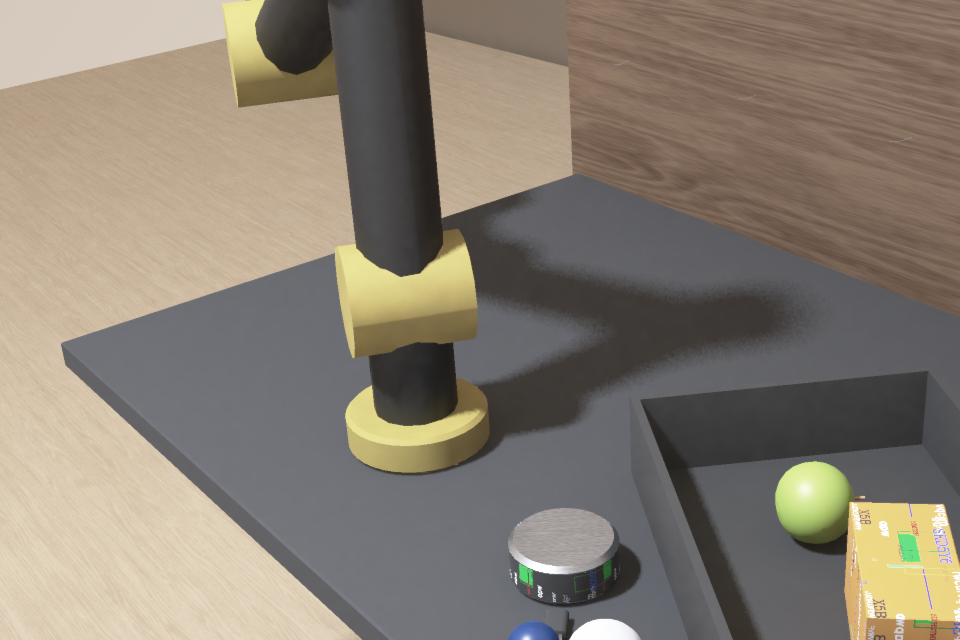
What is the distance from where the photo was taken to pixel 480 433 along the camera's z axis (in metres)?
1.25

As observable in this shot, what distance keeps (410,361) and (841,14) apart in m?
0.60

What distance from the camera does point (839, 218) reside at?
1.53m

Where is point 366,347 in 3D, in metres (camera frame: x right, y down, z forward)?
(-0.096, 0.023, 1.193)

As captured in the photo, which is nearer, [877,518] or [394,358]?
[877,518]

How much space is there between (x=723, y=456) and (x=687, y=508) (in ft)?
0.25

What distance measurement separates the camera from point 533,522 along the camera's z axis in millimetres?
1095

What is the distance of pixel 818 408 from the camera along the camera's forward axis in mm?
1195

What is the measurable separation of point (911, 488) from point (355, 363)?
56.1 cm

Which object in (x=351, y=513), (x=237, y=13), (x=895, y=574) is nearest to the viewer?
(x=895, y=574)

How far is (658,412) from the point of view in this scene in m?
1.18

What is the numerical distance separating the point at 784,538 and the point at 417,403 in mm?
333

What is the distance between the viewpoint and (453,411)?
1259 mm

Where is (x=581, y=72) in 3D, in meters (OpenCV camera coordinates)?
(0.130, -0.318, 1.815)

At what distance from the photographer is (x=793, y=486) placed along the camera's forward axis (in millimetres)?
1076

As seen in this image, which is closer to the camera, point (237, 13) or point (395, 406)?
point (395, 406)

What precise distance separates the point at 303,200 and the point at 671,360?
8.346 feet

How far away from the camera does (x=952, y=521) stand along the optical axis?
3.656ft

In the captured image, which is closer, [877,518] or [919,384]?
[877,518]

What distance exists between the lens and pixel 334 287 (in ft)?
5.26

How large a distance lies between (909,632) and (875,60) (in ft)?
2.34

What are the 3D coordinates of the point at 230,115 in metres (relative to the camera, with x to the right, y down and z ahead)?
(-0.807, -0.661, 4.565)

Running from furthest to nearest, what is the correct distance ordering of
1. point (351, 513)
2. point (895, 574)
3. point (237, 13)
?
point (237, 13) → point (351, 513) → point (895, 574)
